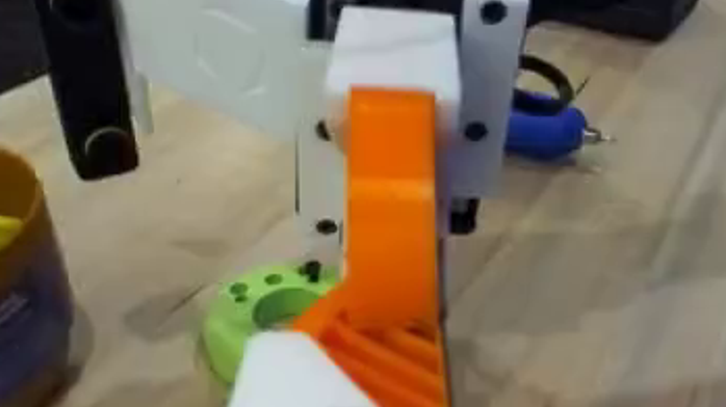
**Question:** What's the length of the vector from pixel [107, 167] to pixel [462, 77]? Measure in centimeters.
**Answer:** 16.8cm

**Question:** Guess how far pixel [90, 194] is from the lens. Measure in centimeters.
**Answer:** 53.8cm

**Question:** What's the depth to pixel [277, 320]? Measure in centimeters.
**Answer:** 41.7cm

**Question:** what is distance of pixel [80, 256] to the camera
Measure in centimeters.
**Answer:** 47.9cm

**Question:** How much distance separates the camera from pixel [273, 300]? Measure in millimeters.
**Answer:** 413mm

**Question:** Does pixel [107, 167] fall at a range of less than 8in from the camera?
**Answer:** no

